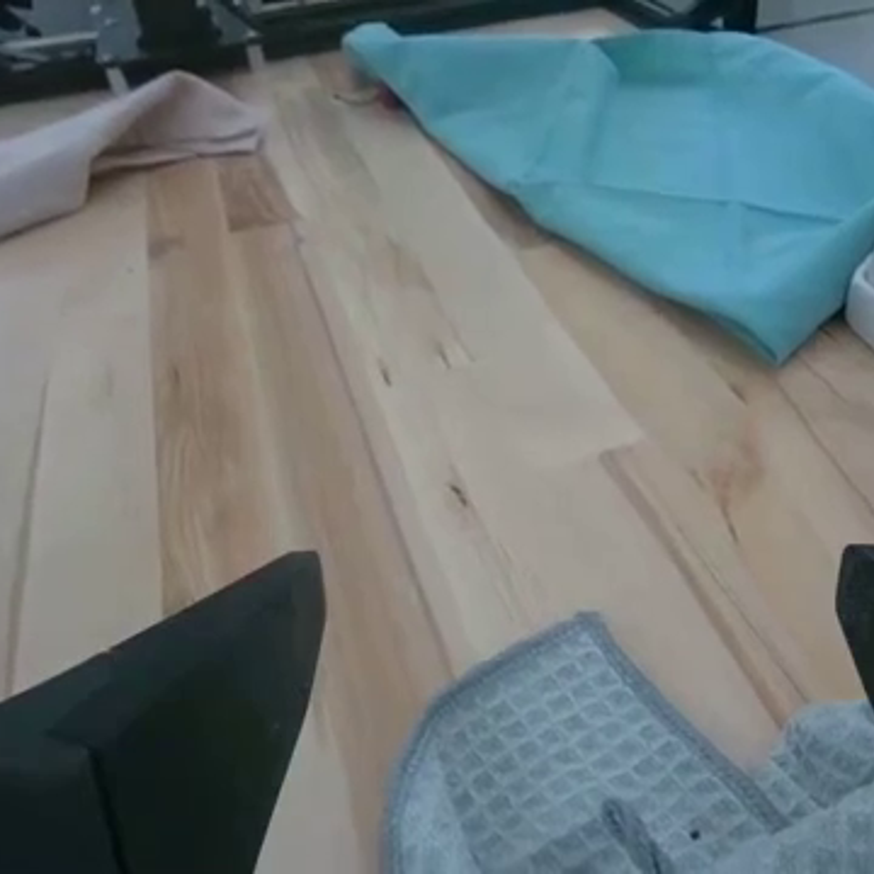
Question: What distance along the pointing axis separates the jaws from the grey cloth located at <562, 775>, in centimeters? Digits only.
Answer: 5.3

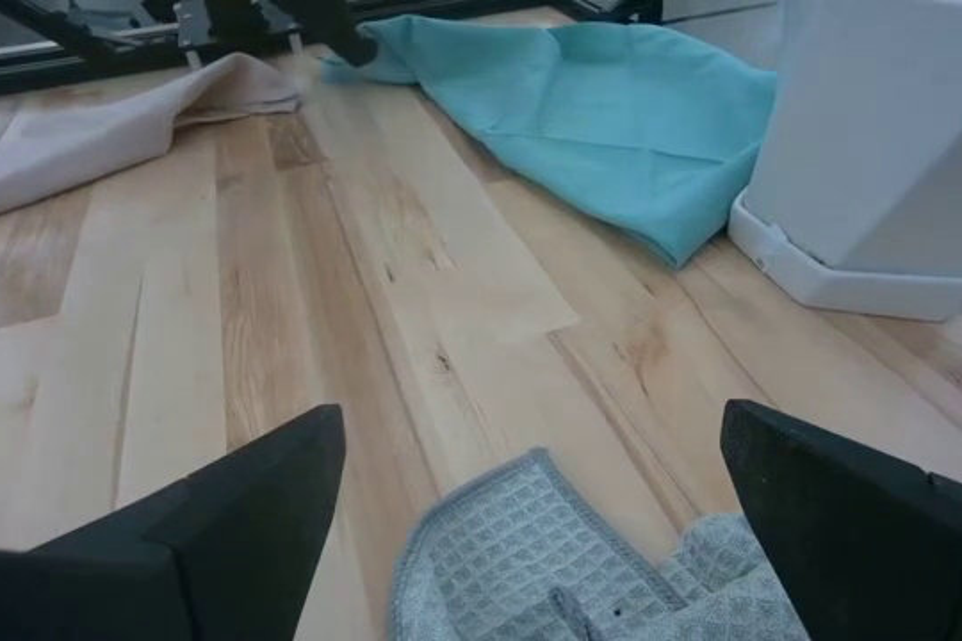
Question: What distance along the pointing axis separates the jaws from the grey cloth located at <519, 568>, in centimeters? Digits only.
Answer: 5.4

